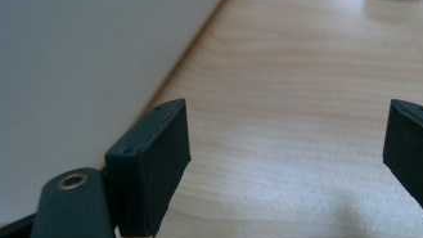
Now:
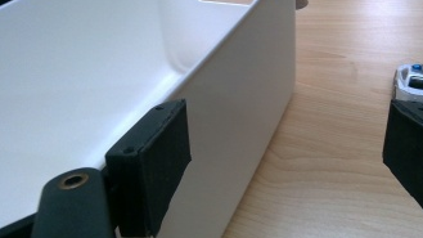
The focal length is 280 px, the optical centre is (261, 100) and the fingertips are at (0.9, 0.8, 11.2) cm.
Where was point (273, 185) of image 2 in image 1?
[208, 73]
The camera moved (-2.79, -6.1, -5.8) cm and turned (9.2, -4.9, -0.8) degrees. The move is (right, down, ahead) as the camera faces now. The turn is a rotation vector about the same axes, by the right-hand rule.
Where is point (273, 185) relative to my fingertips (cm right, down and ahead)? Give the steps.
Same point in image 1: (208, 73)
Lens distortion: small
Corrected for the turn = (208, 73) rotated by (-9.2, 4.9, 0.8) degrees = (233, 118)
Shift in y = 118 − 185 = -67 px
Pixels from centre = 118 − 100 = 18 px
Depth = (focal length × move down − pixels from centre × move ahead) / shift = (280 × (-6.1) − 18 × (-5.8)) / (-67) = (-1708 − (-104.4)) / (-67) = -1603.6 / (-67) = 23.9 cm
Right of the camera = (x − centre x) × depth / focal length = (273 − 261) × 23.9 / 280 = 1.0 cm
Down from the camera = (y − centre y) × depth / focal length = (185 − 100) × 23.9 / 280 = 7.3 cm
From the fingertips = (right, down, depth) − fingertips = (1.0, 7.3, 23.9) − (0.9, 0.8, 11.2) = (0.1, 6.5, 12.7) cm
Between the fingers? no
